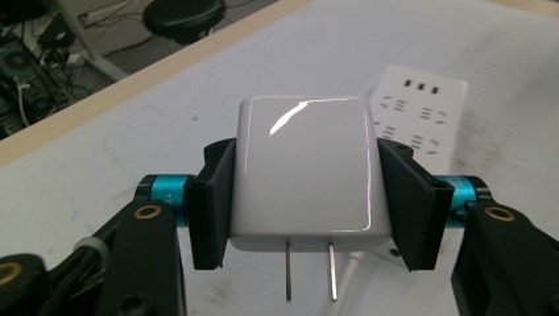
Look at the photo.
How much is the width of the white charger block? I need it in mm. Format: JSON
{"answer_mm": 48}
What's the camera's distance to the power strip at (x=415, y=102)? I need it in mm. Format: JSON
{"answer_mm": 290}
